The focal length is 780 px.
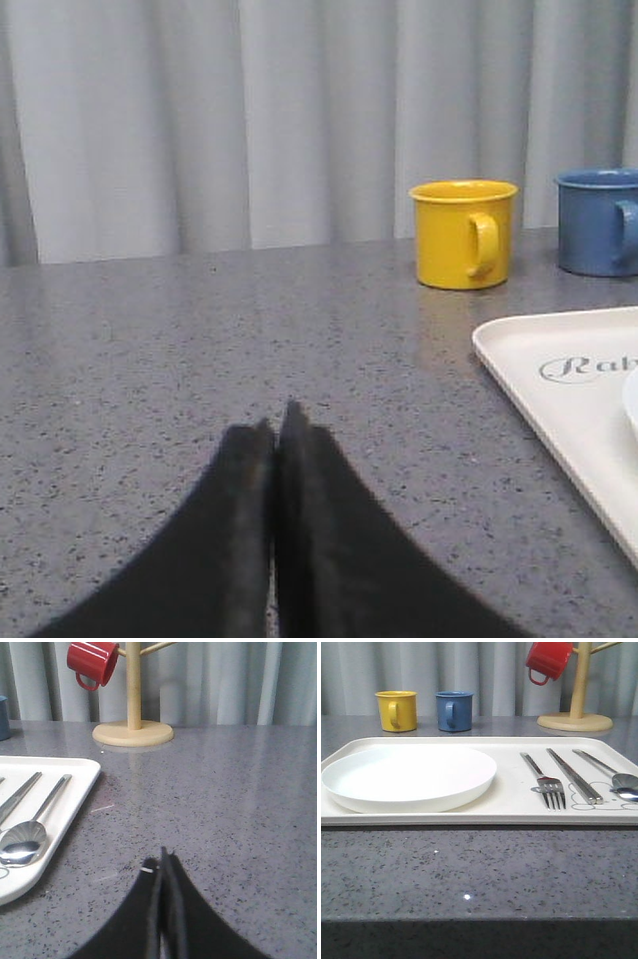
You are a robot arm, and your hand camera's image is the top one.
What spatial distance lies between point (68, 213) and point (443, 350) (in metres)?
0.41

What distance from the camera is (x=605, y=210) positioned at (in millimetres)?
558

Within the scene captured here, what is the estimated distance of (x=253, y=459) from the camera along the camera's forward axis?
10.7cm

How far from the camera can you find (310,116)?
0.69m

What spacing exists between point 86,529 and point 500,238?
0.36 meters

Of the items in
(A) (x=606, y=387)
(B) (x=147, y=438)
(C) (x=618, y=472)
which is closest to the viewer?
(C) (x=618, y=472)

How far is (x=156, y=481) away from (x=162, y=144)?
436 mm

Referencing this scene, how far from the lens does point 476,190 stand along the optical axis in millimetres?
595

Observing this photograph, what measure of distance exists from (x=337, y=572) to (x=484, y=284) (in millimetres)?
504

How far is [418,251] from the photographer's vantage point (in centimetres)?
58.4

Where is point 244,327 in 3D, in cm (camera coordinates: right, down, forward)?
(-4.9, 0.6, 51.3)

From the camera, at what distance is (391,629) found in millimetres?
67

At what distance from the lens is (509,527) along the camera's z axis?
0.939 feet

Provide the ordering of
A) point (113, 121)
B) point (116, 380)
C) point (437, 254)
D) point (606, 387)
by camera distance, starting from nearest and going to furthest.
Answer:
point (606, 387)
point (116, 380)
point (437, 254)
point (113, 121)

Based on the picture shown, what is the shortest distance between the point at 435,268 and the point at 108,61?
33.8cm

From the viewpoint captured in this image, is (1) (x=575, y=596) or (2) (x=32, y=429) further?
(2) (x=32, y=429)

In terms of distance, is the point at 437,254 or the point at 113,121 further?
the point at 113,121

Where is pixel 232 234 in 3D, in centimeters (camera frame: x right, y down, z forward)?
(-8.2, -8.1, 73.3)

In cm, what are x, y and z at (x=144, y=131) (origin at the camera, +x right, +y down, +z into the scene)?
(-15.5, -16.7, 68.3)

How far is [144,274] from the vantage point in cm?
67.4

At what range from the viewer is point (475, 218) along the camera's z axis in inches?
21.00

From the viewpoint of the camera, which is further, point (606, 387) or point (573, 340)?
point (573, 340)

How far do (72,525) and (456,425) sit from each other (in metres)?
0.17
